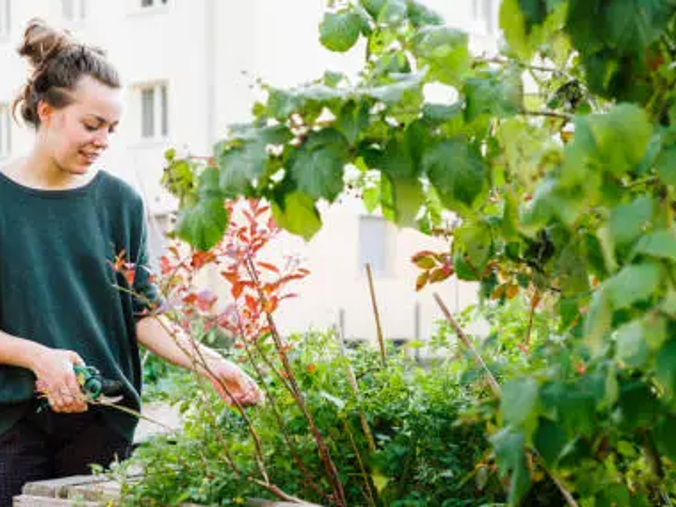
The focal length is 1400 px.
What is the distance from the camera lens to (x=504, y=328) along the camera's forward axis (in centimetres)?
365

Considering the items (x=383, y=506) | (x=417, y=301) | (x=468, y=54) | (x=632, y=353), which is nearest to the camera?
(x=632, y=353)

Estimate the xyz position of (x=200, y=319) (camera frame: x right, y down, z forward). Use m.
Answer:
(-0.32, 0.15, 3.25)

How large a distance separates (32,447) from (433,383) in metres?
1.02

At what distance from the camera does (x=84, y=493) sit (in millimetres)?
3112

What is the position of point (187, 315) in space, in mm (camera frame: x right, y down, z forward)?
(-343, 142, 3175)

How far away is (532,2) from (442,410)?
1809 mm

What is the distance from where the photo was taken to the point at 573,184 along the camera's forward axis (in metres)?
1.60

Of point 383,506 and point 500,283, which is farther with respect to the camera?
point 383,506

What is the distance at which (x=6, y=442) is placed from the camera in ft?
11.0

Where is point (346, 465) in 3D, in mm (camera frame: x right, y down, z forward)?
(19, 517, 3412)

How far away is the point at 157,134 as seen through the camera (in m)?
24.7

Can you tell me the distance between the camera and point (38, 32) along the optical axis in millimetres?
3553

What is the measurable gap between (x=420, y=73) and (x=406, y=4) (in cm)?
35

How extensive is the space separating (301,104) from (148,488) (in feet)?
4.17

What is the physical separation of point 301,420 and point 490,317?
957 mm

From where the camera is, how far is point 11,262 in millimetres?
3368

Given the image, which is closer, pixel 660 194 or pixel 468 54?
pixel 660 194

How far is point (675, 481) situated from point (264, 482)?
86cm

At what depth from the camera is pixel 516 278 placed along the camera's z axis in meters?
2.74

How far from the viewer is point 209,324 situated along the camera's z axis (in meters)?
3.24

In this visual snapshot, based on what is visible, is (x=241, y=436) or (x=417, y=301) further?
(x=417, y=301)

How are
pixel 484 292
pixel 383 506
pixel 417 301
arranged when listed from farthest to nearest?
1. pixel 417 301
2. pixel 383 506
3. pixel 484 292
